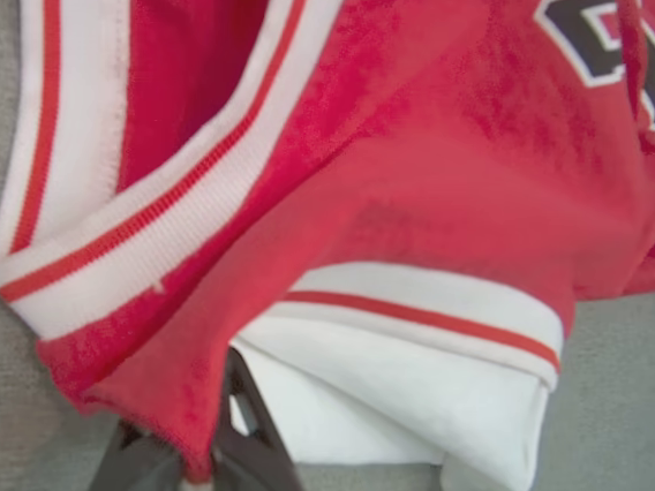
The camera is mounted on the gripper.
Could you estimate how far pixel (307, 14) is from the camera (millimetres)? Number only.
115
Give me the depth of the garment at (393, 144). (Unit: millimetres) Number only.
137
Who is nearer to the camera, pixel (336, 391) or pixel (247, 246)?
pixel (247, 246)
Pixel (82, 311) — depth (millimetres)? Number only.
99
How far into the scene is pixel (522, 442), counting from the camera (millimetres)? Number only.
157
